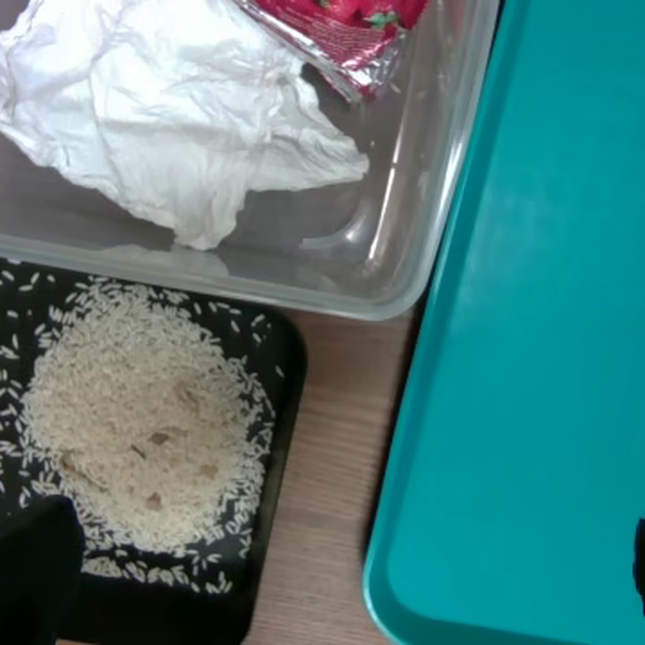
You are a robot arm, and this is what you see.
To face the red wrapper @ (346, 34) head-on, the hand should translate 0.7 centimeters to the left and 7.4 centimeters up.
From the lens, the red wrapper @ (346, 34) is about 25.6 centimeters away.
